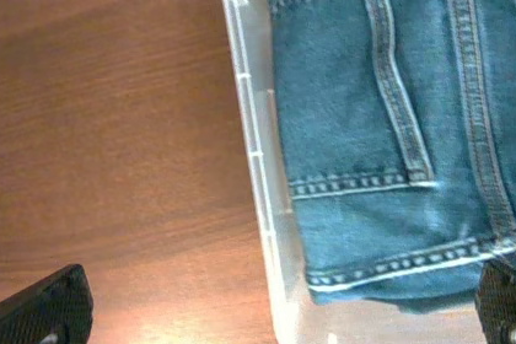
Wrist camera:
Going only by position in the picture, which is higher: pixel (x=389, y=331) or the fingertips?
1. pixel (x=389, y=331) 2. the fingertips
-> 2
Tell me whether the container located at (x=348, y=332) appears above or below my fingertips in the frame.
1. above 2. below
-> 2
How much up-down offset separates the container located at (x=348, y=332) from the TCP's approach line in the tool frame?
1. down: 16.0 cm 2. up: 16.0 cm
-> 1
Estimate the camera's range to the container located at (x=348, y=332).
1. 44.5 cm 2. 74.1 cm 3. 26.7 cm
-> 3
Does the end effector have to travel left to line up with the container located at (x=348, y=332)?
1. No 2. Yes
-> 1
